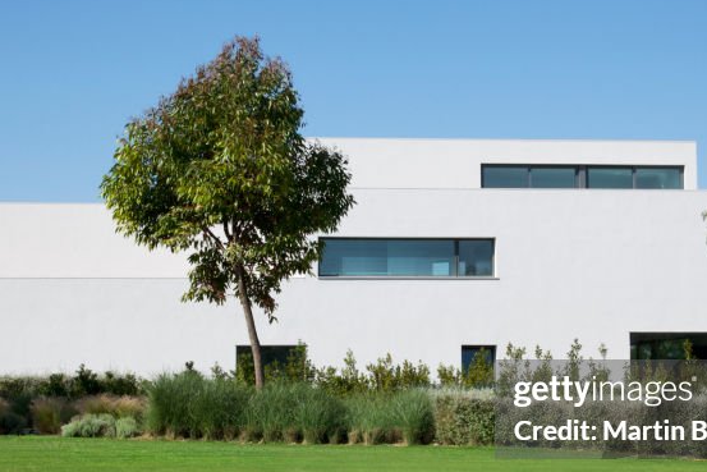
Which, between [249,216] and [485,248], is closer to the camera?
[249,216]

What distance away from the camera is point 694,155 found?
4010cm

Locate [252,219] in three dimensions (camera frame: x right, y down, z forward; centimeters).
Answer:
(-198, -32, 2276)

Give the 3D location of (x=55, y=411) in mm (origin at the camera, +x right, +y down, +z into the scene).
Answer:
(-5765, 3392, 22385)

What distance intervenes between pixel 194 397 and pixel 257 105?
5.96 m

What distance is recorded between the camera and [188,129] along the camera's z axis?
22.4 metres

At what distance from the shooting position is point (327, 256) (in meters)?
33.3

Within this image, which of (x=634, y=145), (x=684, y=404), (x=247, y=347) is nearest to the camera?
(x=684, y=404)

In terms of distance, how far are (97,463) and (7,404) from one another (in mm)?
8992

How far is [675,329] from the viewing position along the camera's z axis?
109 ft

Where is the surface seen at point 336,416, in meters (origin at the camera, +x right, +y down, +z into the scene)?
(-0.28, 2.99, 19.09)

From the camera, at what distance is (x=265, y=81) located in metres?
22.7

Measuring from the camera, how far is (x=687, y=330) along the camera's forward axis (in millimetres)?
33241

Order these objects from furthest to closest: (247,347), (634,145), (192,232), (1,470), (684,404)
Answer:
(634,145) > (247,347) > (192,232) > (684,404) > (1,470)

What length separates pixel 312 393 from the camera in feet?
64.0

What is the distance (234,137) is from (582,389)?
25.5ft

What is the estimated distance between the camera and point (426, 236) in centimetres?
3364

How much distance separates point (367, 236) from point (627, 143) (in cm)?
1129

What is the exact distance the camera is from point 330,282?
107ft

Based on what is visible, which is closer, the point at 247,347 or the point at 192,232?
the point at 192,232

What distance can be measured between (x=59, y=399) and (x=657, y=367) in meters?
12.1

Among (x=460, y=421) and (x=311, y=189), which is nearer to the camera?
(x=460, y=421)

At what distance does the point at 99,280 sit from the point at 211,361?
12.8 feet
